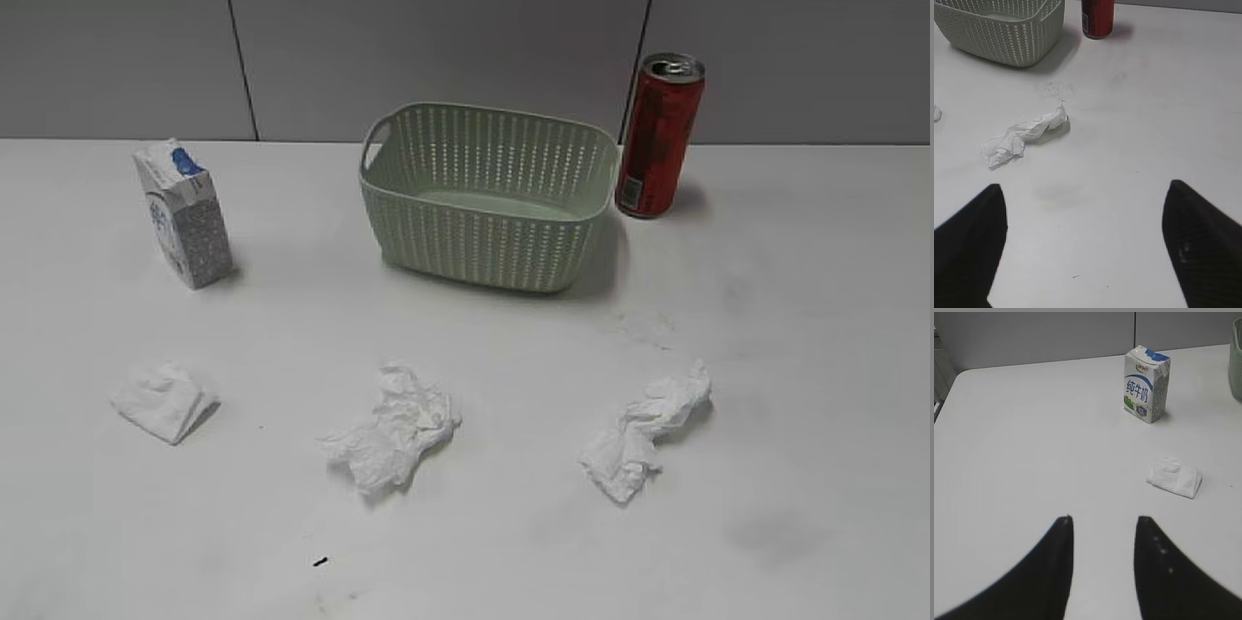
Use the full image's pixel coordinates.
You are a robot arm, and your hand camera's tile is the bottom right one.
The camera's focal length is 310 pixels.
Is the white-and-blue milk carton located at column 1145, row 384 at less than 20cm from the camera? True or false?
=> False
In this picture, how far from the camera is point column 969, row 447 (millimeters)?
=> The distance from the camera to point column 969, row 447 is 502mm.
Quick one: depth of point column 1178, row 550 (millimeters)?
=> The distance between the lens and point column 1178, row 550 is 92mm.
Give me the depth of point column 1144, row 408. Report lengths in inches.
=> Point column 1144, row 408 is at a depth of 19.2in.
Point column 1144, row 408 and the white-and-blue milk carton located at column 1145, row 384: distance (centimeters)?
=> The vector from point column 1144, row 408 to the white-and-blue milk carton located at column 1145, row 384 has a length of 4.1cm.
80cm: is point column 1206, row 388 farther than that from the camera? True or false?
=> False
